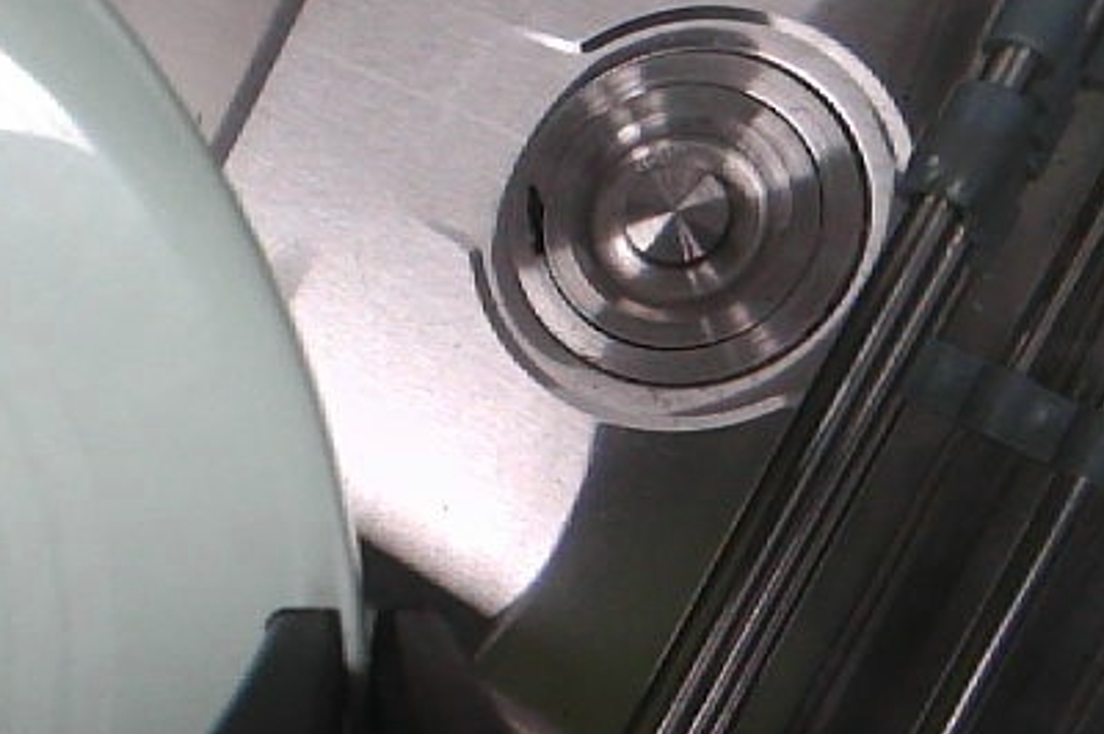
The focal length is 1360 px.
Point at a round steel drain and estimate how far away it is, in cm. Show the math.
Position in the image: (691, 216)
Endpoints: (583, 403), (802, 26)
Size in the image = sqrt((802 - 583)^2 + (403 - 26)^2) = 436 px
Real size: about 13.1 cm
Depth = focal length * real size / size in the image = 1360 * 13.1 / 436 = 40.9 cm
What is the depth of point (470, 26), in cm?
45.6
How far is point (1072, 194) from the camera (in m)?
0.349
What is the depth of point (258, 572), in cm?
13.0
